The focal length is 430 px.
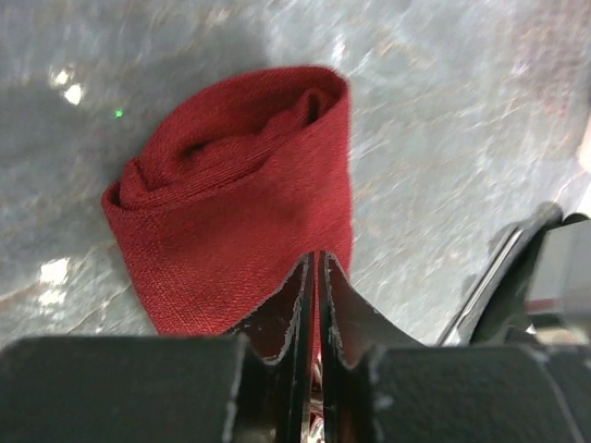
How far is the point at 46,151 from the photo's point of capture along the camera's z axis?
4.39 inches

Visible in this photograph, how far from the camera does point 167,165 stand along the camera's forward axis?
0.128m

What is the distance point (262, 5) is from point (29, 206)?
90 millimetres

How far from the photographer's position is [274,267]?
6.16 inches

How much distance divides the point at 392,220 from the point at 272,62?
0.134 metres

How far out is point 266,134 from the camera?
0.140 meters

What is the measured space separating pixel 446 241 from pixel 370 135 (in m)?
0.157

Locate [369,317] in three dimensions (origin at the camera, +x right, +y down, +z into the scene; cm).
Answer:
(1.6, 2.0, 9.1)

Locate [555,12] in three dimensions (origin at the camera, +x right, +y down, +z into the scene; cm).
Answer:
(18.7, -15.0, 28.9)

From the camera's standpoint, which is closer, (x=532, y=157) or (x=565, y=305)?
(x=565, y=305)

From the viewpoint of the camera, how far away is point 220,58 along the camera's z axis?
133mm

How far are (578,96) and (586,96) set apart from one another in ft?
0.094

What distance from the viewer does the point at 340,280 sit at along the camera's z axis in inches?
4.60

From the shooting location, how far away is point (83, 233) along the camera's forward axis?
0.128m

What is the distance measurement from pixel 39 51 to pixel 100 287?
0.072 m

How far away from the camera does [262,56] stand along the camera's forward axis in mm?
142

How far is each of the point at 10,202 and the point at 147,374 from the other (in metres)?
0.100

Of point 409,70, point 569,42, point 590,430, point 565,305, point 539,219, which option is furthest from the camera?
point 539,219

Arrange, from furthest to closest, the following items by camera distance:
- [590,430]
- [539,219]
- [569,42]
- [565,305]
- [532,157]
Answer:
[539,219] > [532,157] > [569,42] > [565,305] > [590,430]

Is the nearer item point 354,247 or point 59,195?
point 59,195

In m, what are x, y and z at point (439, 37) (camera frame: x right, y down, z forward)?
(0.072, -0.092, 0.206)

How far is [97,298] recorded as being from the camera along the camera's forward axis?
0.140m

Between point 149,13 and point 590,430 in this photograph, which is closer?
point 590,430
